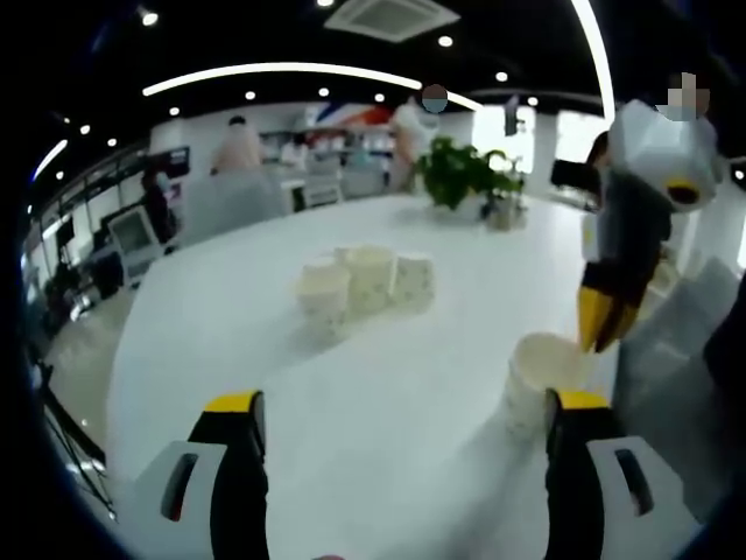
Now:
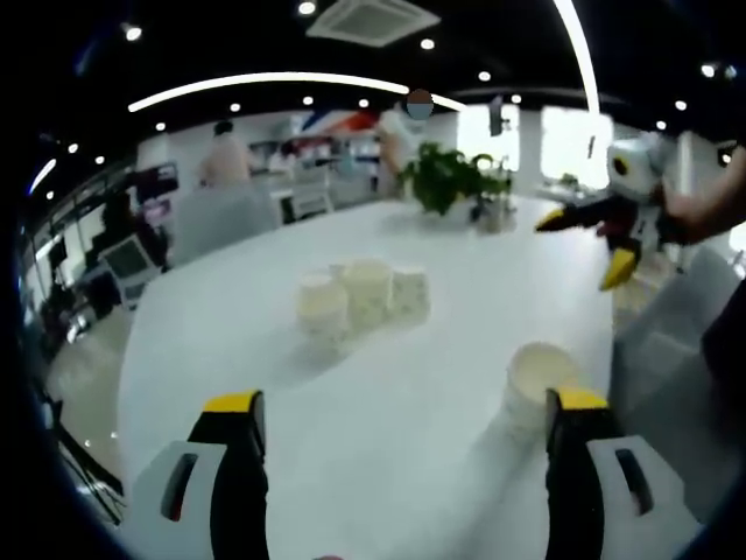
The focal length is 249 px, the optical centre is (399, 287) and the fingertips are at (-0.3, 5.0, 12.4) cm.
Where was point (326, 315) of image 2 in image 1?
[324, 295]
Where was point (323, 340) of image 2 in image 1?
[321, 321]
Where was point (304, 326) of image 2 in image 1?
[303, 306]
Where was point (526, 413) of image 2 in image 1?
[526, 408]
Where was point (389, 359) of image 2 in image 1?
[389, 346]
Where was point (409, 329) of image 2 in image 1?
[412, 316]
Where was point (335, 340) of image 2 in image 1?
[333, 321]
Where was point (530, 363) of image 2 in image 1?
[533, 352]
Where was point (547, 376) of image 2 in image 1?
[550, 365]
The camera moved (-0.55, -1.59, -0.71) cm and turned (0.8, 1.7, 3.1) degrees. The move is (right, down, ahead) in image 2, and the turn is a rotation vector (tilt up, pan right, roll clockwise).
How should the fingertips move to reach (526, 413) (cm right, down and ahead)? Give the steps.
In image 1: (526, 408)
Lens distortion: too large to triangulate
Estimated depth ≈ 16.7 cm
Right of the camera ≈ 10.5 cm
Down from the camera ≈ 10.4 cm
From the fingertips = (right, down, depth) - fingertips = (10.5, 10.4, 16.7) - (-0.3, 5.0, 12.4) = (10.8, 5.4, 4.3) cm
Between the fingers? no
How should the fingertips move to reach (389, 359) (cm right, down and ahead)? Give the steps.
In image 1: (389, 346)
Lens distortion: too large to triangulate
Estimated depth ≈ 32.1 cm
Right of the camera ≈ -1.2 cm
Down from the camera ≈ 9.6 cm
From the fingertips = (right, down, depth) - fingertips = (-1.2, 9.6, 32.1) - (-0.3, 5.0, 12.4) = (-0.9, 4.6, 19.7) cm
Between the fingers? no
